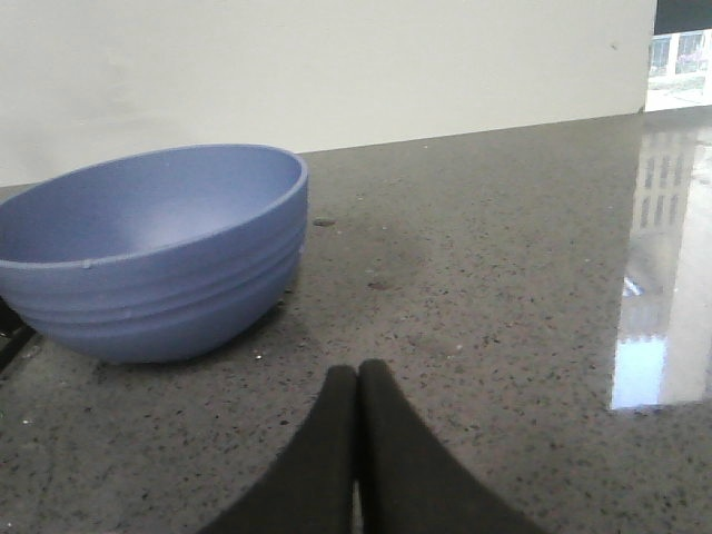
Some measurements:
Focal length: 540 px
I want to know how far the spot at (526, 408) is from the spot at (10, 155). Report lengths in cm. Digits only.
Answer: 55.8
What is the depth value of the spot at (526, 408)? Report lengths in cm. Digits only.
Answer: 20.5
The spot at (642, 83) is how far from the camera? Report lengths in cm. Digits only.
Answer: 58.6
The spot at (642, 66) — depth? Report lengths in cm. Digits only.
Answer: 57.8
